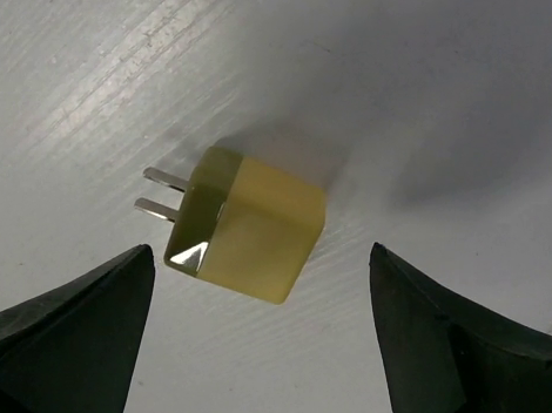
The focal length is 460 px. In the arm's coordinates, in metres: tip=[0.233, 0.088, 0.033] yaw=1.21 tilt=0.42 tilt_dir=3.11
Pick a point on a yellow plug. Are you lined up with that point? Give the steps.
Yellow plug: at (249, 221)
Where the gripper would land: (259, 258)
Gap right in the image ≈ -0.002 m
Gap up in the image ≈ 0.016 m
Image right, in the arm's axes = (cos(yaw), sin(yaw)) = (cos(1.21), sin(1.21)) = (0.353, 0.936)
Image up, in the arm's axes = (-sin(yaw), cos(yaw)) = (-0.936, 0.353)
Move = gap right × image right + gap up × image up = -0.002 × (0.353, 0.936) + 0.016 × (-0.936, 0.353) = (-0.016, 0.004) m
Goal = tip + move = (0.233, 0.088) + (-0.016, 0.004) = (0.217, 0.092) m
Length of the move = √((-0.016)² + 0.004²) = 0.016 m
Lined up (within 0.02 m)? 0.016 < 0.02, so yes
